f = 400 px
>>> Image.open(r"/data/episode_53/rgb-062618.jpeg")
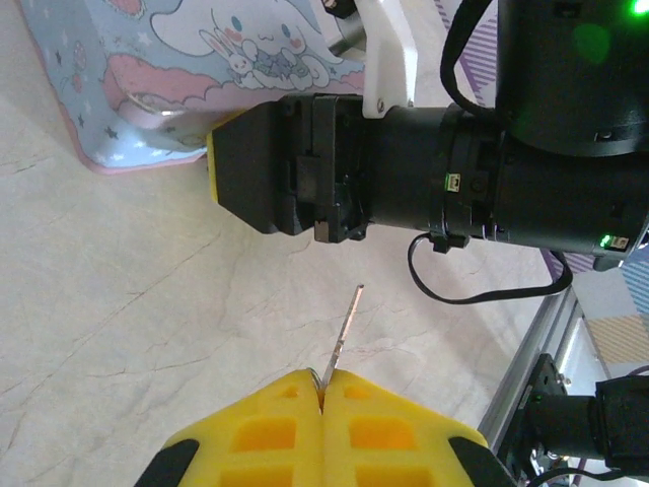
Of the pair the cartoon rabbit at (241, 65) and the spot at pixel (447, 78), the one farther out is the cartoon rabbit at (241, 65).
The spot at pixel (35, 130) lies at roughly 7.7 in from the camera.
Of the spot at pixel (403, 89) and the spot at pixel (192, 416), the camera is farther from the spot at pixel (192, 416).
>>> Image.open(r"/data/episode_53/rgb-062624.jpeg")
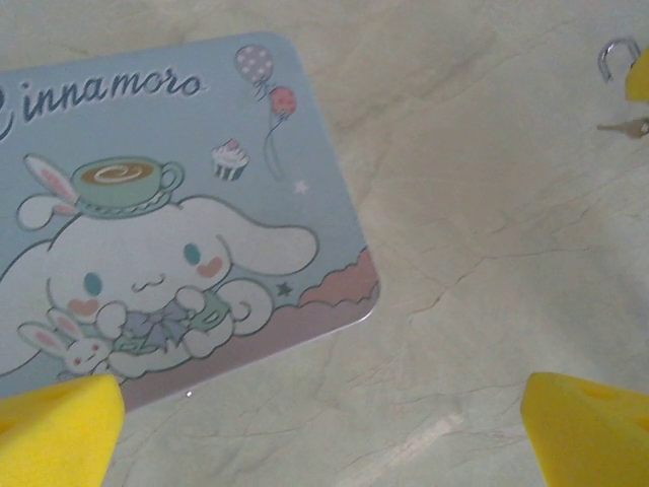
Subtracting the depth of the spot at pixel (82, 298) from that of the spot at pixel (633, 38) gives 7.8 in.
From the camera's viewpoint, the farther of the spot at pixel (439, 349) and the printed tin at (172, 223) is the spot at pixel (439, 349).
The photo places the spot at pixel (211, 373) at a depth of 5.6 in.
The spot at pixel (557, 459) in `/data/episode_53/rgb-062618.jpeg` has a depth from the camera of 17.4 in.
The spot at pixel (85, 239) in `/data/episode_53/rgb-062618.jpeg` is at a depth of 7.8 in.
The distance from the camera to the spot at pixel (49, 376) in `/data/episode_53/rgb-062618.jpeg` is 6.8 in.
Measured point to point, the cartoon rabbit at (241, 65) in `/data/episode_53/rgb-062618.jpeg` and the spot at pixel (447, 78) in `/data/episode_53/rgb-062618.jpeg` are 3.9 in apart.
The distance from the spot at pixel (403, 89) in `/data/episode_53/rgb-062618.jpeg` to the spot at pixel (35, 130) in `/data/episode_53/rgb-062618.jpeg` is 7.1 in.
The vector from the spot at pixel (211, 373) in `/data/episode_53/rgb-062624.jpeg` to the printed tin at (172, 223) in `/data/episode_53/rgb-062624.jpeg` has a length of 2.2 in.
